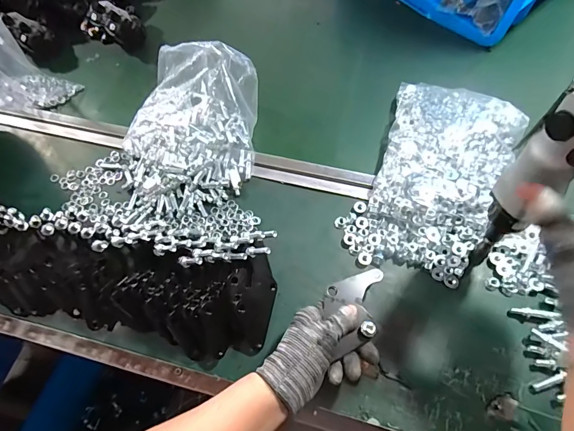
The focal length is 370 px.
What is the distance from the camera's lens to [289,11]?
0.73 meters

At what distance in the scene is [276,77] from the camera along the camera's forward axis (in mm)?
607

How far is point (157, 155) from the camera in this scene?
0.54 metres

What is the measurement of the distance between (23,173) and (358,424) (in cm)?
58.3

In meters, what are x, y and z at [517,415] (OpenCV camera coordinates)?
(0.246, 0.213, 0.391)

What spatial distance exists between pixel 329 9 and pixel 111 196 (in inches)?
21.26

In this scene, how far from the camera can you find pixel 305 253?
0.49 meters

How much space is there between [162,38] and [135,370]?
1.840 feet

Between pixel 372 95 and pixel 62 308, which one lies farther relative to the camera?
pixel 372 95

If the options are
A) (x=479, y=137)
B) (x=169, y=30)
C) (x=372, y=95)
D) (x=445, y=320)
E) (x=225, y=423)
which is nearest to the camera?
(x=225, y=423)

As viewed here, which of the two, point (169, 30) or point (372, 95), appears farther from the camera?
point (169, 30)

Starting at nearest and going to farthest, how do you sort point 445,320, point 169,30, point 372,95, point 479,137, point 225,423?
point 225,423, point 445,320, point 479,137, point 372,95, point 169,30

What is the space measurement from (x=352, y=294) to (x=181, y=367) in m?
0.22

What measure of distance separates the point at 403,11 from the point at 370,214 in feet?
1.45

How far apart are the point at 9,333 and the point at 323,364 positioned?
0.40 m

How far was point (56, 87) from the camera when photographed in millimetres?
627

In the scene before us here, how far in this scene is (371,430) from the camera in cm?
39.4

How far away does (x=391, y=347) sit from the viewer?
17.02 inches

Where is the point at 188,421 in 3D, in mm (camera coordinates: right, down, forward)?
(-93, 193, 344)

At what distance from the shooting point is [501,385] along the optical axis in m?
0.40

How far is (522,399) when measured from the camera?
39.6 centimetres

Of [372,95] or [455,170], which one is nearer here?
[455,170]

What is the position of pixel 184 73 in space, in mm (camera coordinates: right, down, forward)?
(-152, -210, 543)
